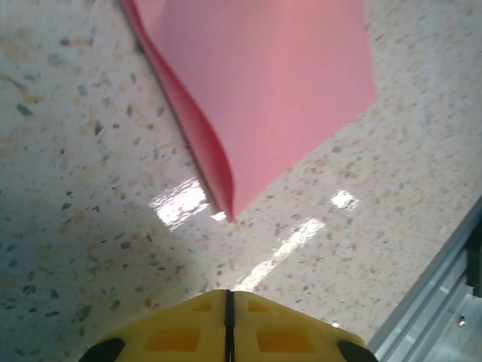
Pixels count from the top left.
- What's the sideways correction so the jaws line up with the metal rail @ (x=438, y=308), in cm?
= right 16.4
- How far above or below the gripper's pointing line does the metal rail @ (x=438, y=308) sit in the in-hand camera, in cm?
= down 12.0
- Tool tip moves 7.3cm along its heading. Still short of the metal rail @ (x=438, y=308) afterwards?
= Yes.
